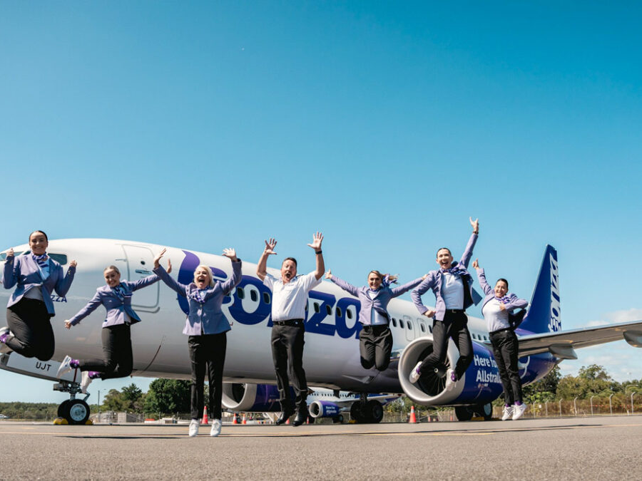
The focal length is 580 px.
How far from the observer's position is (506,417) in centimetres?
732

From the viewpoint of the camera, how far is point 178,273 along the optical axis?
871 cm

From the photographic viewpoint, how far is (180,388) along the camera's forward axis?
168 feet

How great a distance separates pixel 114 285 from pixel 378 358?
10.3 feet

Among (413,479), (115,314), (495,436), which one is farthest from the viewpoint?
(115,314)

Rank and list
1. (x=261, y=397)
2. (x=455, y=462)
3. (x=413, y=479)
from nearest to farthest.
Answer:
(x=413, y=479)
(x=455, y=462)
(x=261, y=397)

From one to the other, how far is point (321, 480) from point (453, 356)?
22.7 feet

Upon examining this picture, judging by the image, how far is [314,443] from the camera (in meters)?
4.12

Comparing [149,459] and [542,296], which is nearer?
[149,459]

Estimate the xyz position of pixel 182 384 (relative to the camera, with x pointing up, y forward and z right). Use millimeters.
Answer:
(-13134, 52481, -12639)

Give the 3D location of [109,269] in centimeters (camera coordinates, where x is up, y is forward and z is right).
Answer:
(-30, 588, -217)

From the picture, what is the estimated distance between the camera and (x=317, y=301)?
35.4 feet

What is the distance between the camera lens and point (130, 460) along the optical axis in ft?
9.03

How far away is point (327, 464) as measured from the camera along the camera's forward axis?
2627 mm

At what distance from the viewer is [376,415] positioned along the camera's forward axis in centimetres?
1314

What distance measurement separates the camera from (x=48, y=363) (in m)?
7.77

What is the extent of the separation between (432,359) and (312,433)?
6.26ft

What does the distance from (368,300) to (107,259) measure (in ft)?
12.7

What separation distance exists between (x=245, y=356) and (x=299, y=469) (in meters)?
7.11

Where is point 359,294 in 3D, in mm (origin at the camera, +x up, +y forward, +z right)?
(-668, 7150, 465)

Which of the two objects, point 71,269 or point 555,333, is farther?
point 555,333

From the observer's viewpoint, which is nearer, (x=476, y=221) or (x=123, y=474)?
(x=123, y=474)

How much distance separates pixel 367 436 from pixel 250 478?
3.14 meters
